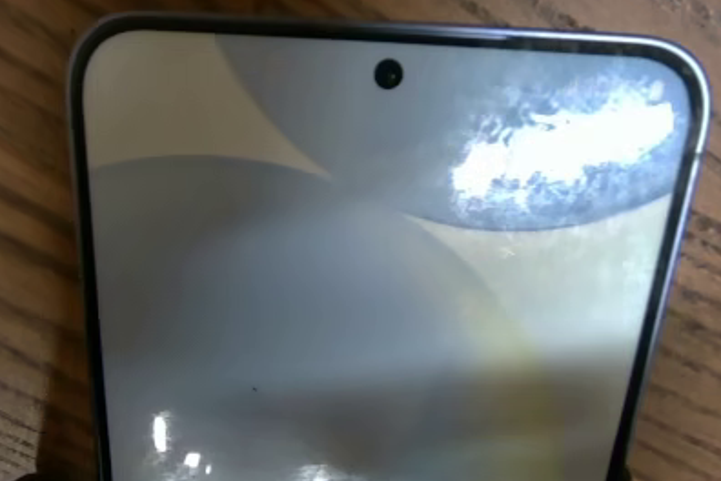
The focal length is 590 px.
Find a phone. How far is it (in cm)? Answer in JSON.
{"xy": [386, 195], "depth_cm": 7.6}
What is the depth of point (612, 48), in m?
0.072
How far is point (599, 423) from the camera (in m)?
0.087
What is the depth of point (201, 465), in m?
0.090
